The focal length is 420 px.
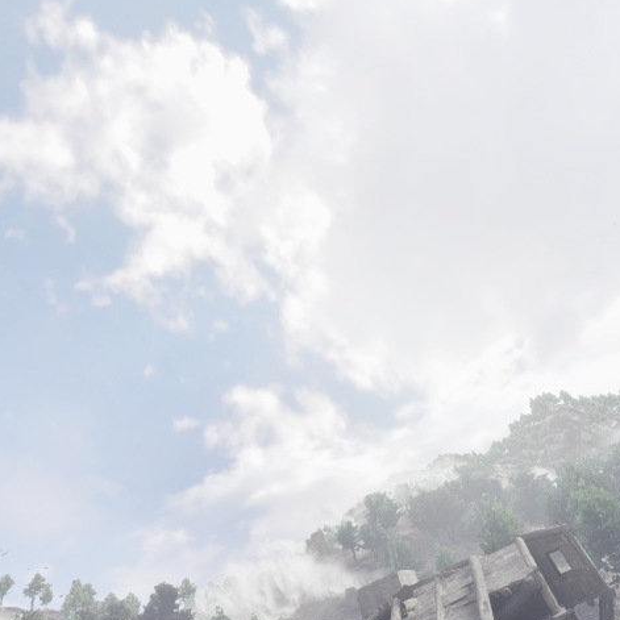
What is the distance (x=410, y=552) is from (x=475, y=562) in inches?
1599

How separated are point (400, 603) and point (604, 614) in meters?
9.13

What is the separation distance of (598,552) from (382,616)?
2149cm

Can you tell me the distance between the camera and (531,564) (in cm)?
1890

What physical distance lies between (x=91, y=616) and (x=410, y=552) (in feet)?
154

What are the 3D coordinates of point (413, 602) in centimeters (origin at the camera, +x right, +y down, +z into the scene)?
(582, 1567, 2388)

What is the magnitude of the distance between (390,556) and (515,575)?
41715 mm

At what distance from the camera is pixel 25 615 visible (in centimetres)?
4115

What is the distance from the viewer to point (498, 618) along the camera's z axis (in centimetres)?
1850

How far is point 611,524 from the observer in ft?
109

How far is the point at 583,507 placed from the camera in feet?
113

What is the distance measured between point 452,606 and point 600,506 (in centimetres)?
2235

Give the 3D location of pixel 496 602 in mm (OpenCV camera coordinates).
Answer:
(8950, 13623, 20500)

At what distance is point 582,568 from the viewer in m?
19.6

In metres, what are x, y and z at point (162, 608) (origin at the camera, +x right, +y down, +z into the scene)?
(-18.96, 38.97, 60.28)

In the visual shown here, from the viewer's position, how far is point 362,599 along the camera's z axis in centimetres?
4011

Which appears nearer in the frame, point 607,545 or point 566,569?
point 607,545

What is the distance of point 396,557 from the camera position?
187ft

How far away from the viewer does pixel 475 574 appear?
20068 mm
